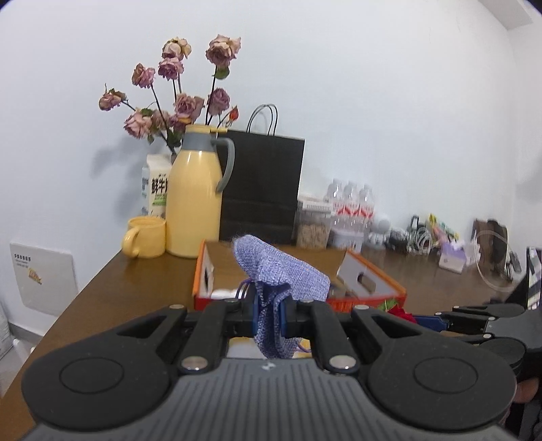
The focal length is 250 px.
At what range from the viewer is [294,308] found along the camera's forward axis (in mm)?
103

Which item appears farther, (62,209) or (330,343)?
(62,209)

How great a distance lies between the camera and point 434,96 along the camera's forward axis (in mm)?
839

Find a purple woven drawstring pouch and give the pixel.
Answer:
(281,271)

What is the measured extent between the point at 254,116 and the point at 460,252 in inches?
33.30

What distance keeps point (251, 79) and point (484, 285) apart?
102.8 centimetres

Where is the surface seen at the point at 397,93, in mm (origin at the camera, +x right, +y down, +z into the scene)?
(512, -534, 815)

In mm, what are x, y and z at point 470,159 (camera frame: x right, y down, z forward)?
(1010, -338, 942)

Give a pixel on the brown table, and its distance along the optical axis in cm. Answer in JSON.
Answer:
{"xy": [112, 288], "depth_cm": 38.0}

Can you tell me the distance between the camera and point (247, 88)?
0.742 metres

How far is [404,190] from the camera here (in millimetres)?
919

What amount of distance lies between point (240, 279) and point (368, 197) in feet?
1.937

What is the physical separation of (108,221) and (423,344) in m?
0.943

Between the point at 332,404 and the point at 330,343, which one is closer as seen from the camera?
the point at 332,404

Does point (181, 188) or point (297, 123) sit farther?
point (297, 123)

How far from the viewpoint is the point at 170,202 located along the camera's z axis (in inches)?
22.10

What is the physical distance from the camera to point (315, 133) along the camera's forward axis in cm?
81.4

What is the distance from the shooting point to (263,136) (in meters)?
0.694

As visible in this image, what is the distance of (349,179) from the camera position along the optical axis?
87.2cm
